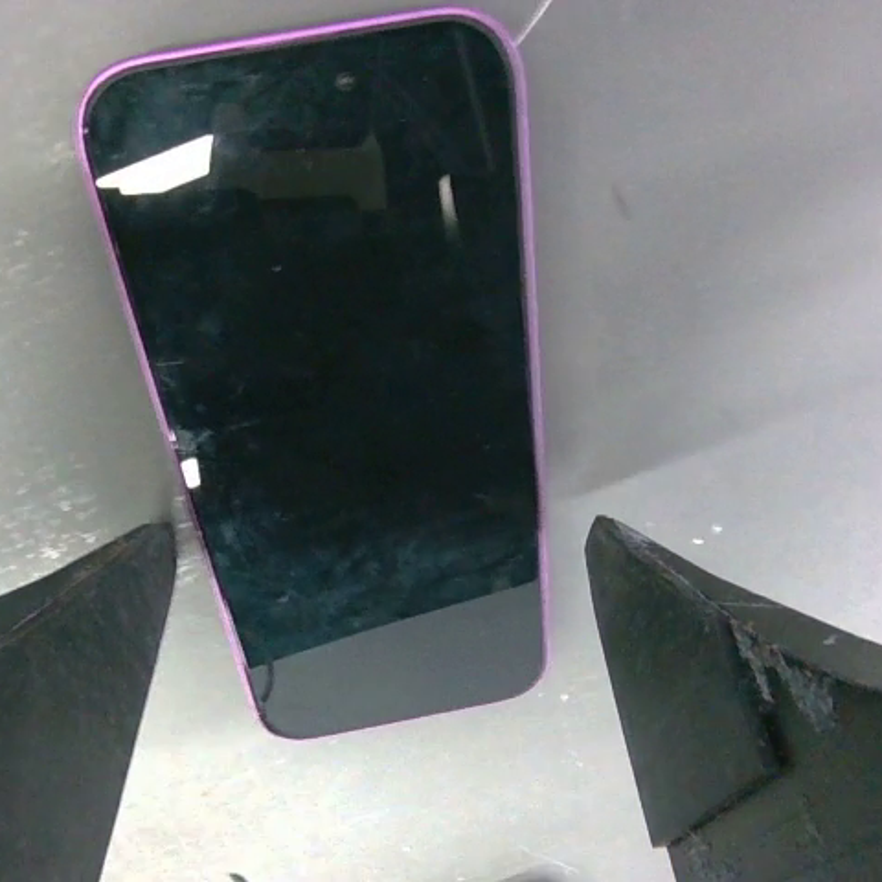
- Is the target, the phone near (x=311, y=193), left or right of where the fingers are?
- left
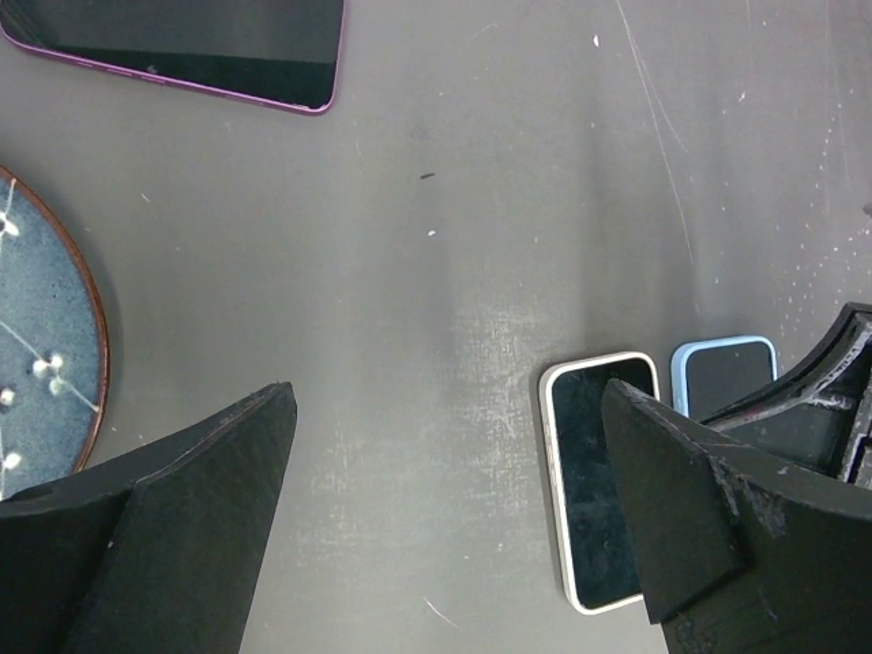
- Is the target, the phone near (x=267, y=53), left or right of where the fingers are?
- left
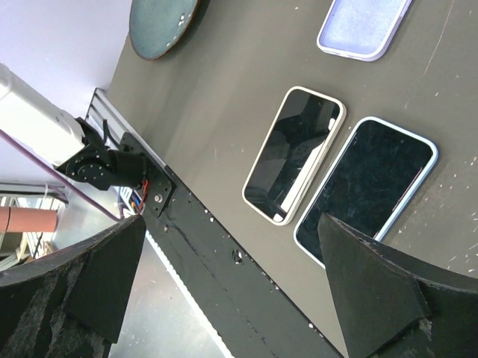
- Is the target, the case near (x=359, y=27), left or right of where the fingers are?
- right
